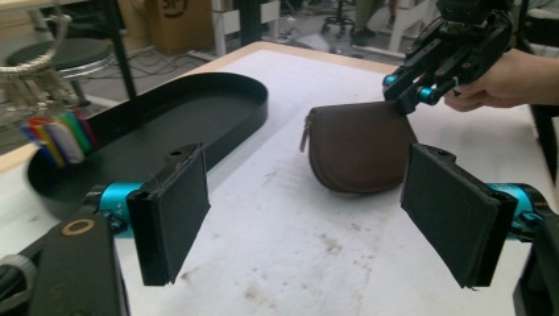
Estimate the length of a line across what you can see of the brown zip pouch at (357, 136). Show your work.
Actual size ≈ 8.4 cm
Edge pixels: (355, 104), (362, 192)
Size in pixels = sqrt((362 - 355)^2 + (192 - 104)^2) = 88 px
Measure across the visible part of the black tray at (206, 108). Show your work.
Actual size ≈ 27.8 cm
Edge pixels: (30, 179), (267, 98)
Size in pixels = sqrt((267 - 30)^2 + (179 - 98)^2) = 250 px
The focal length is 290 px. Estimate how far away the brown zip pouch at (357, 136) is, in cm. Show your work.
Distance from the camera = focal length * actual size / size in pixels = 290 * 8.4 / 88 = 27.7 cm
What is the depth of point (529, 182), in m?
0.30
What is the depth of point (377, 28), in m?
3.17
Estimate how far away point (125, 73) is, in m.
0.34
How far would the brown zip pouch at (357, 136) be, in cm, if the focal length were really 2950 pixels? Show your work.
Distance from the camera = focal length * actual size / size in pixels = 2950 * 8.4 / 88 = 281.6 cm
